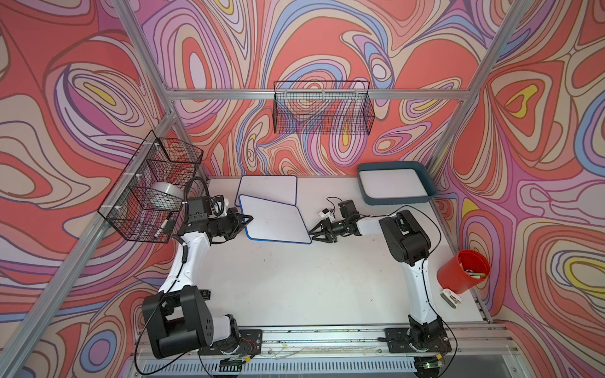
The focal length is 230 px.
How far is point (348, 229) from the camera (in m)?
0.873
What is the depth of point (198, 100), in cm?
94.7
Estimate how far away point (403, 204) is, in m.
1.103
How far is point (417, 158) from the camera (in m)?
1.199
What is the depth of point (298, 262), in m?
0.933
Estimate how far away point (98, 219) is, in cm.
60.9
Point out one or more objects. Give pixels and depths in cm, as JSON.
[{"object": "silver tape roll", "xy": [169, 196], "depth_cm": 70.7}]
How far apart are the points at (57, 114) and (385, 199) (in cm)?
112.5
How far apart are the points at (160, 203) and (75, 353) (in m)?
0.412
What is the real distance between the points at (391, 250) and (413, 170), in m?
0.730
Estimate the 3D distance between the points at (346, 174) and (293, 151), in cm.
32.0
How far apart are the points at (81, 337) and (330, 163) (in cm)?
107.3
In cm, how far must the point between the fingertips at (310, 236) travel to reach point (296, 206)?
18.3
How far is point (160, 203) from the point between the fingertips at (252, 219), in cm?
29.6
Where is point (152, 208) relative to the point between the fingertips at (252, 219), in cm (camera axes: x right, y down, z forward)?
-31.2, -4.0, -7.3
